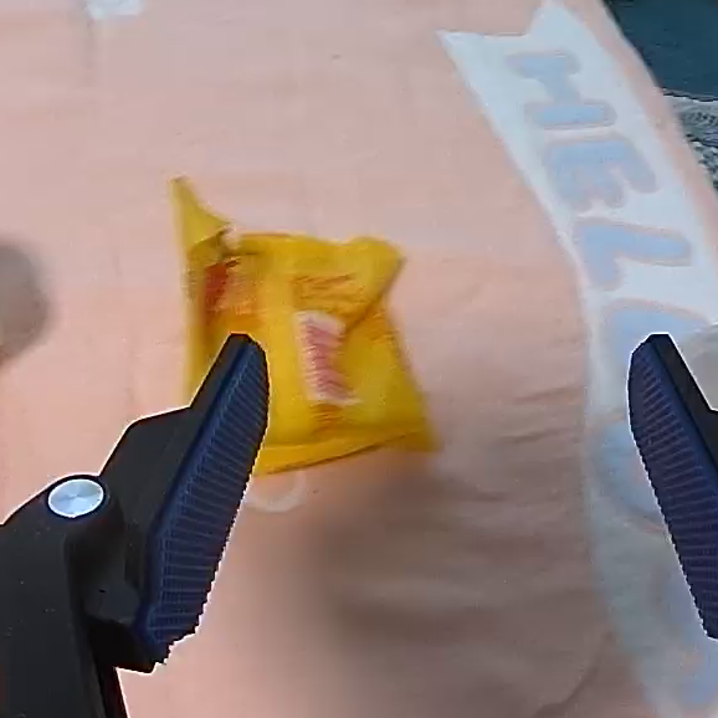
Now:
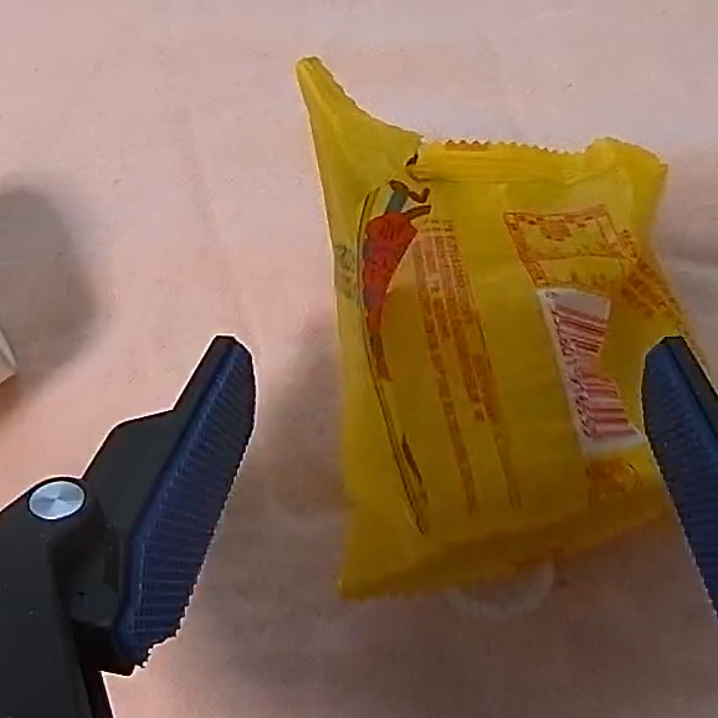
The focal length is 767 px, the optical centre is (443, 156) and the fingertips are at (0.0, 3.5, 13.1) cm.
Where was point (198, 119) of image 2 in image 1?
[113, 211]
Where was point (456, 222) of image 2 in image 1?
[259, 276]
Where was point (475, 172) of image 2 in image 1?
[277, 250]
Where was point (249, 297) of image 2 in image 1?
[142, 318]
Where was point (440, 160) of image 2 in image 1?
[256, 242]
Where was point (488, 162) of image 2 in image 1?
[286, 245]
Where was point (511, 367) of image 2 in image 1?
[281, 356]
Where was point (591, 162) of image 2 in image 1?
[351, 249]
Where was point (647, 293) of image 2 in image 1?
[375, 325]
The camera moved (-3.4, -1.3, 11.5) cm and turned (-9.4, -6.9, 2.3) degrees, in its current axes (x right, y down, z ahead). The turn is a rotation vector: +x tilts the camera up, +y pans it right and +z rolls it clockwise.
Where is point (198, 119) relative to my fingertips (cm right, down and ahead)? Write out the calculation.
In image 1: (113, 211)
Lens distortion: too large to triangulate
Estimated depth ≈ 18.9 cm
Right of the camera ≈ -6.3 cm
Down from the camera ≈ -0.9 cm
From the fingertips = (right, down, depth) − fingertips = (-6.3, -0.9, 18.9) − (0.0, 3.5, 13.1) = (-6.3, -4.4, 5.8) cm
If I closed now, would that point be between the fingertips? no
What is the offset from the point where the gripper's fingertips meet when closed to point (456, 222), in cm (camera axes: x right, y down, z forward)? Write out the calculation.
In image 1: (259, 276)
Lens distortion: too large to triangulate
Estimated depth ≈ 15.7 cm
Right of the camera = (x − centre x) × depth / focal length = (456 − 443) × 15.7 / 767 = 0.3 cm
Down from the camera = (y − centre y) × depth / focal length = (222 − 156) × 15.7 / 767 = 1.4 cm
From the fingertips = (right, down, depth) − fingertips = (0.3, 1.4, 15.7) − (0.0, 3.5, 13.1) = (0.3, -2.1, 2.6) cm
If I closed now, would that point be between the fingertips? no
